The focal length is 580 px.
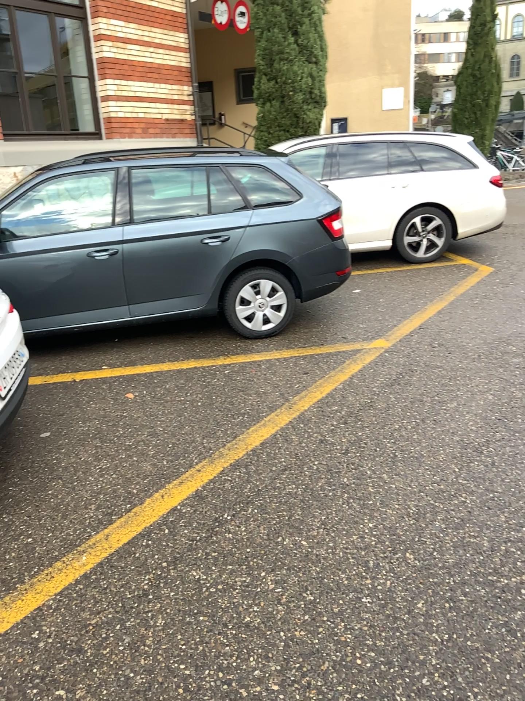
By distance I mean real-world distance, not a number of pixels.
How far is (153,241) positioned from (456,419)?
2.48 meters

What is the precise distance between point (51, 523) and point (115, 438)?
0.76 metres

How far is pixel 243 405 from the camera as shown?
3.59 m

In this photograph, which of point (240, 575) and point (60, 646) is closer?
point (60, 646)

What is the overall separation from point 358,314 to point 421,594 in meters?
3.01

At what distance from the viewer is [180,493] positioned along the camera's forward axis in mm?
2684

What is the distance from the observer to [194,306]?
4.52m

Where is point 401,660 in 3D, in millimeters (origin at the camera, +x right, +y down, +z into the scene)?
(440, 990, 1819)

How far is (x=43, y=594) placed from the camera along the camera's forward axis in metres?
2.14

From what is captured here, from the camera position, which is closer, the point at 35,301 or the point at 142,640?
the point at 142,640

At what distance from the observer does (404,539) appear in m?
2.36

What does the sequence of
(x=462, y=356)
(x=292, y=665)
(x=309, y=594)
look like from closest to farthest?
(x=292, y=665) → (x=309, y=594) → (x=462, y=356)

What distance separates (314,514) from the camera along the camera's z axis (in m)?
2.54

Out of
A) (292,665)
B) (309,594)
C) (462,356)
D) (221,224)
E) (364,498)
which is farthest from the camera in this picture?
(221,224)

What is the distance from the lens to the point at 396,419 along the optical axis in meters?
3.34

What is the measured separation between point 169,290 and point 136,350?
1.78 ft

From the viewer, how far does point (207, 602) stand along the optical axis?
2076mm

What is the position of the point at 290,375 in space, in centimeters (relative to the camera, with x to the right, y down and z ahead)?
(20, 22, 399)

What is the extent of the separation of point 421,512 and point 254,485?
30.4 inches

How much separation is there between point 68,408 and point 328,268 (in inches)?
92.4

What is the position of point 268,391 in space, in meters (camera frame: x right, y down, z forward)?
(0.04, 0.31, 3.76)

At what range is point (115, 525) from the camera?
2512 mm
